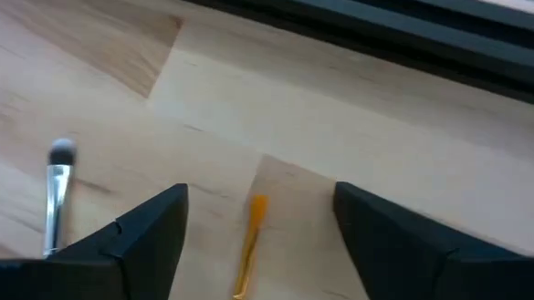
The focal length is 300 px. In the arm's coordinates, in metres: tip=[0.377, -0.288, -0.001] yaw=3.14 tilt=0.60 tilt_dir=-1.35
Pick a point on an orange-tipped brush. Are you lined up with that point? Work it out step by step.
Orange-tipped brush: pixel (247, 250)
Going straight down, the gripper lands at: (269, 197)
Gap right in the picture ~ -0.008 m
Gap up in the picture ~ -0.020 m
Picture right, in the arm's axes = (cos(yaw), sin(yaw)) = (cos(3.14), sin(3.14)) = (-1.000, 0.002)
Picture up, in the arm's axes = (-sin(yaw), cos(yaw)) = (-0.002, -1.000)
Move = gap right * picture right + gap up * picture up = -0.008 * (-1.000, 0.002) + (-0.020) * (-0.002, -1.000) = (0.008, 0.020) m
Target = tip + move = (0.377, -0.288) + (0.008, 0.020) = (0.385, -0.268) m
Length of the move = sqrt(0.008**2 + 0.020**2) = 0.022 m
Lined up (within 0.02 m)? 0.022 >= 0.02, so no
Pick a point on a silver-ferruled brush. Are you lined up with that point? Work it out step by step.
Silver-ferruled brush: pixel (57, 191)
Going straight down, the gripper lands at: (269, 197)
Gap right in the picture ~ -0.086 m
Gap up in the picture ~ 0.003 m
Picture right, in the arm's axes = (cos(yaw), sin(yaw)) = (cos(3.14), sin(3.14)) = (-1.000, 0.002)
Picture up, in the arm's axes = (-sin(yaw), cos(yaw)) = (-0.002, -1.000)
Move = gap right * picture right + gap up * picture up = -0.086 * (-1.000, 0.002) + 0.003 * (-0.002, -1.000) = (0.086, -0.003) m
Target = tip + move = (0.377, -0.288) + (0.086, -0.003) = (0.463, -0.291) m
Length of the move = sqrt(0.086**2 + (-0.003)**2) = 0.086 m
Lined up (within 0.02 m)? 0.086 >= 0.02, so no
